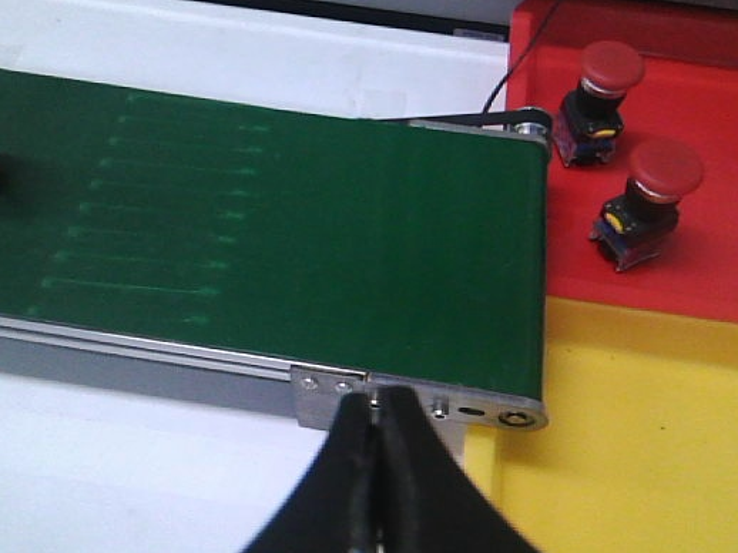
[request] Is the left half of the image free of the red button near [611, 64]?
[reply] Yes
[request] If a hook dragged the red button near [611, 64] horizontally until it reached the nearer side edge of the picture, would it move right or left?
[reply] Right
